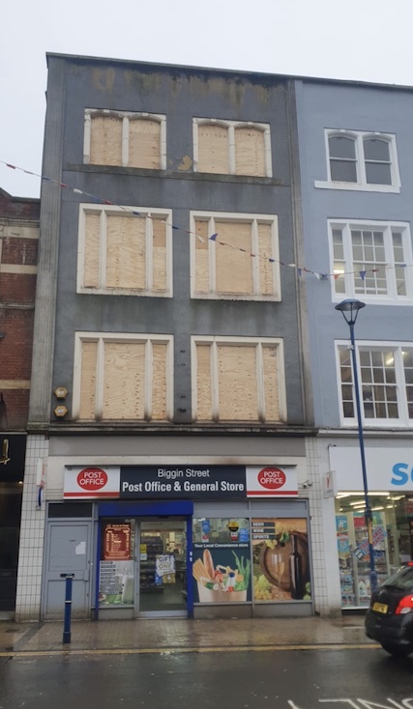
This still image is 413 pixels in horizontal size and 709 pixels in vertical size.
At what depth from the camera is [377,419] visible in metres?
16.5

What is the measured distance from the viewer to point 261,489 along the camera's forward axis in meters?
15.3

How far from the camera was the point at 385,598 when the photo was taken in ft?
33.2

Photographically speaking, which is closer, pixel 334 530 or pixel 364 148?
pixel 334 530

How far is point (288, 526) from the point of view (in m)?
15.4

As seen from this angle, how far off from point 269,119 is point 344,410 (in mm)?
8501

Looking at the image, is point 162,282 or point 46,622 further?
point 162,282

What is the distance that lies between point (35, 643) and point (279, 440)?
715 centimetres

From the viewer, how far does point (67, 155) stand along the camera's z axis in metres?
16.7

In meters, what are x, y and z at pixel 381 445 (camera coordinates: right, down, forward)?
(4.43, 2.31, 16.02)

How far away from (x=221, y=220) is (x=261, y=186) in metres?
1.54

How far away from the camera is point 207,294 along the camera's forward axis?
54.1 ft

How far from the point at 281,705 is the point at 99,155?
1391 cm

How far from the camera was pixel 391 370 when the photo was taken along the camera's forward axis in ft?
55.9

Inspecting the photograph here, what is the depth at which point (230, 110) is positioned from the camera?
701 inches

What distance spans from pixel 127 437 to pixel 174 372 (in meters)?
2.00

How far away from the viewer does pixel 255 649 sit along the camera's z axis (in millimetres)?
11109

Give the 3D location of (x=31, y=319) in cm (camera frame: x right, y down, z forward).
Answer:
(-448, -90, 1619)

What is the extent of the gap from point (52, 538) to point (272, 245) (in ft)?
30.5

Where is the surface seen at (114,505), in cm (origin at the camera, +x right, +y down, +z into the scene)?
(-214, 352, 1480)
